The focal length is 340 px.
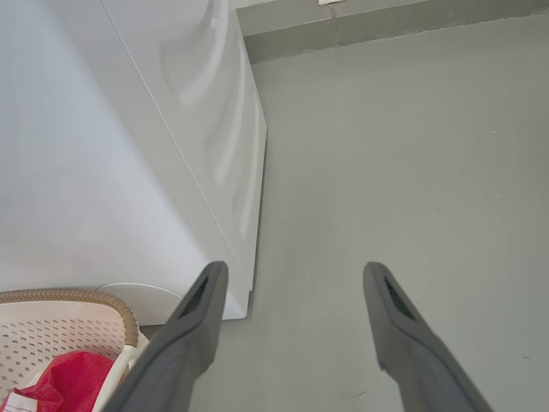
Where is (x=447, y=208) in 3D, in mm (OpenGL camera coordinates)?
(237, -4, -463)

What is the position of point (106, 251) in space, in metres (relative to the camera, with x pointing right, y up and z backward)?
(-0.147, -0.040, -0.302)

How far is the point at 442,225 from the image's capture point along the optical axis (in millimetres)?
447

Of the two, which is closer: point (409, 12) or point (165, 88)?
point (165, 88)

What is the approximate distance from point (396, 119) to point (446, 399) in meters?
0.613

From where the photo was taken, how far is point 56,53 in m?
0.172

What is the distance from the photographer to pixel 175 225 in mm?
272

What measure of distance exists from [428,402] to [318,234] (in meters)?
0.423

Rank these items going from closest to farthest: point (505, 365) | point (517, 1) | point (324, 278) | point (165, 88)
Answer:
1. point (165, 88)
2. point (505, 365)
3. point (324, 278)
4. point (517, 1)

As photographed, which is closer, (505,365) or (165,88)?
(165,88)

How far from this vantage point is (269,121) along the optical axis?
0.696 meters

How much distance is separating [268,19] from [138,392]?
927 mm

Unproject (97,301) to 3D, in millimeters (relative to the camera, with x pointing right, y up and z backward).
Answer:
(-172, -93, -335)

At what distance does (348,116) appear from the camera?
65.1 centimetres

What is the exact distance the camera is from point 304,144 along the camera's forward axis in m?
0.627

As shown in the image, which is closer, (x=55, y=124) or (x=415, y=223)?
(x=55, y=124)

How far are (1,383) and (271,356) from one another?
0.334 m

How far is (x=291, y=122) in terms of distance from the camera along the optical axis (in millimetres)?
680

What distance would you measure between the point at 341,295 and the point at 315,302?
0.033 metres

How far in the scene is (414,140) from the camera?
0.568m

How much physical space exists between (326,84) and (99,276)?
59.3cm

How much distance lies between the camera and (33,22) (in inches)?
6.35

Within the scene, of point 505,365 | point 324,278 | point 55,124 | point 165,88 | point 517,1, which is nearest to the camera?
point 55,124
